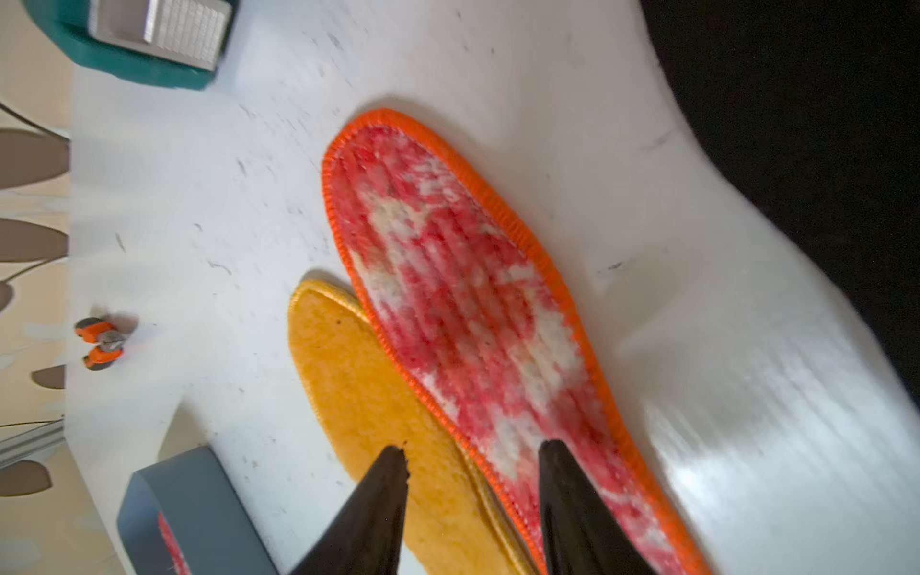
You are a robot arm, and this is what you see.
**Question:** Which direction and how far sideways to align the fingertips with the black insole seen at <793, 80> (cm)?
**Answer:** My estimate is 6.7 cm right.

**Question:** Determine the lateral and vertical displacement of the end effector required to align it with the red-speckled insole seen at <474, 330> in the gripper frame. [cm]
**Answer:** The move is 0.2 cm right and 2.4 cm up.

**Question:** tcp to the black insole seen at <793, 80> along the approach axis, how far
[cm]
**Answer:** That'd be 1.4 cm.

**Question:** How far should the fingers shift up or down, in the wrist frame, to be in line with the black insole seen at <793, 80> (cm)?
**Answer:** 9.3 cm up.

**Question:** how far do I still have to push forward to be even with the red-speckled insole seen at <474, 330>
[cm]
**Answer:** Roughly 3.1 cm.

